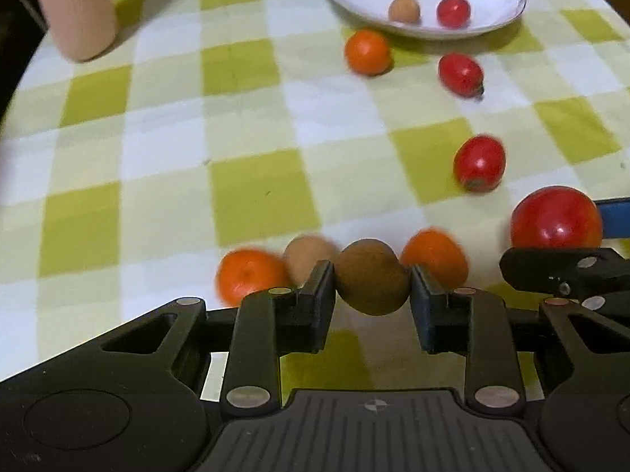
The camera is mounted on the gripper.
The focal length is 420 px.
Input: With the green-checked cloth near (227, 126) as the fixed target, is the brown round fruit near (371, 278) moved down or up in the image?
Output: Up
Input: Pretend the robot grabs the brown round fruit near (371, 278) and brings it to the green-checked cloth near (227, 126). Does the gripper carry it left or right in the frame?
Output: Left
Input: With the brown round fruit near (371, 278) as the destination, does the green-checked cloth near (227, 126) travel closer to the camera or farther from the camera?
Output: Closer
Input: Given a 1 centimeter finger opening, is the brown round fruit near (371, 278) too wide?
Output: Yes
